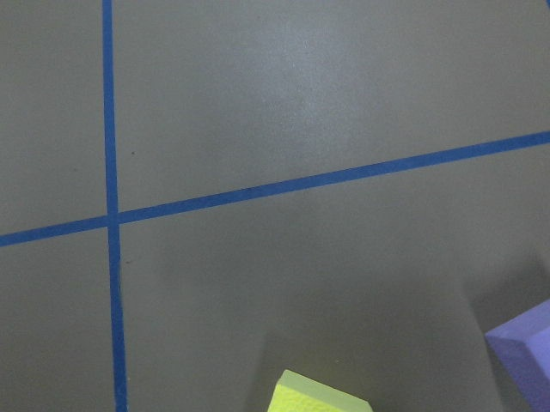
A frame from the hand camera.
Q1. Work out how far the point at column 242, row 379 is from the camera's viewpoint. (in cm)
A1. Approx. 27.6 cm.

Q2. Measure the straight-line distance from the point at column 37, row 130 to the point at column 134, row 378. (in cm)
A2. Approx. 23.1 cm.

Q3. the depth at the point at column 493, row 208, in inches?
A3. Approx. 11.5 in.

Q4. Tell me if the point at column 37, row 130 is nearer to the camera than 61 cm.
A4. Yes.

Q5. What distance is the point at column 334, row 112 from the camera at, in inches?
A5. Approx. 12.8 in.

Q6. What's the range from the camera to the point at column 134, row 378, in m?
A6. Approx. 0.284 m.

